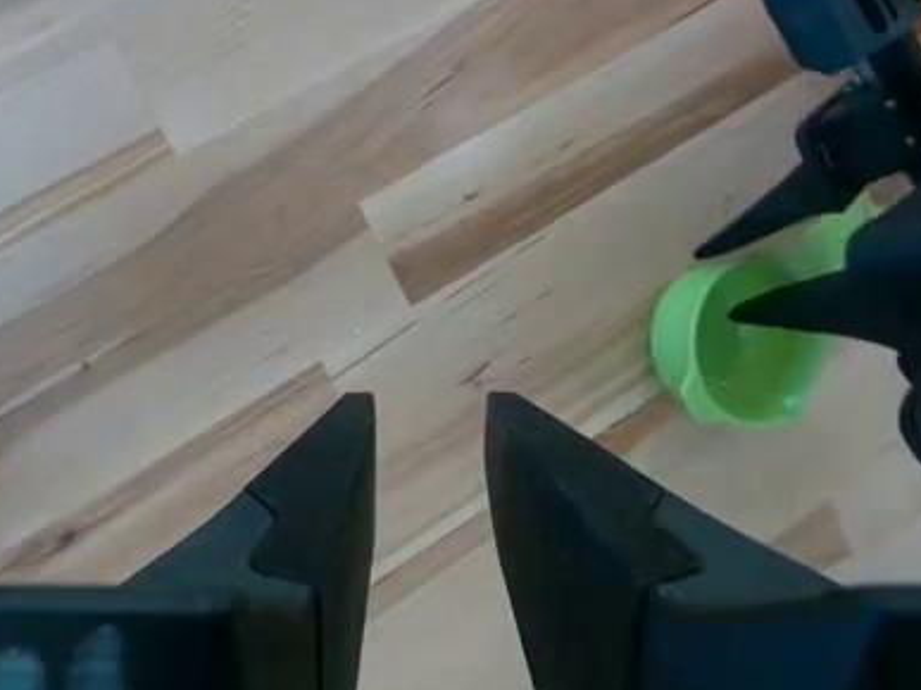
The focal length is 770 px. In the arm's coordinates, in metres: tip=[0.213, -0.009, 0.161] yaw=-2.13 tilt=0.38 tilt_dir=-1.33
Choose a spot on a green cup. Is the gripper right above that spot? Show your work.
Green cup: at (736, 369)
Spot straight below the gripper: (268, 312)
Gap right in the image ≈ 0.182 m
Gap up in the image ≈ -0.025 m
Image right, in the arm's axes = (cos(yaw), sin(yaw)) = (cos(-2.13), sin(-2.13)) = (-0.531, -0.848)
Image up, in the arm's axes = (-sin(yaw), cos(yaw)) = (0.848, -0.531)
Move = gap right × image right + gap up × image up = 0.182 × (-0.531, -0.848) + (-0.025) × (0.848, -0.531) = (-0.118, -0.141) m
New position = tip + move = (0.213, -0.009) + (-0.118, -0.141) = (0.095, -0.150) m
Distance to move = √((-0.118)² + (-0.141)²) = 0.184 m
Lined up (within 0.02 m)? 0.184 ≥ 0.02, so no
